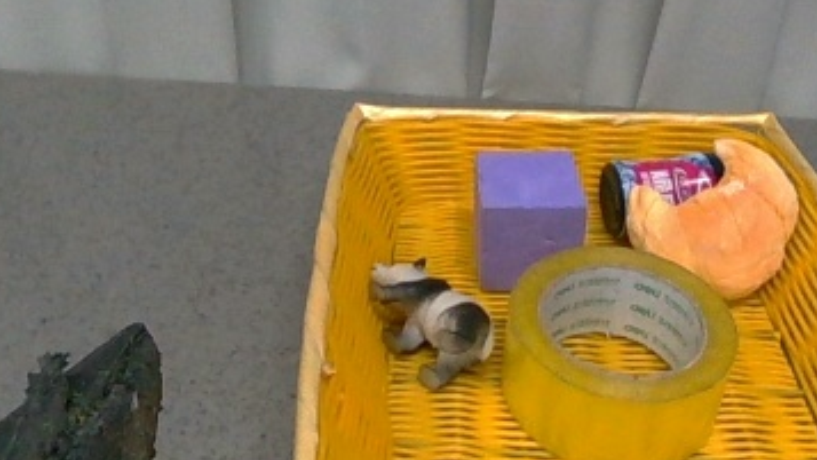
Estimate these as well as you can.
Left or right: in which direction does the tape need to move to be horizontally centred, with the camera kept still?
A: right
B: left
B
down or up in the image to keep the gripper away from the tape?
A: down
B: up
B
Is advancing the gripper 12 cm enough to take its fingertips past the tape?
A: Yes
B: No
B
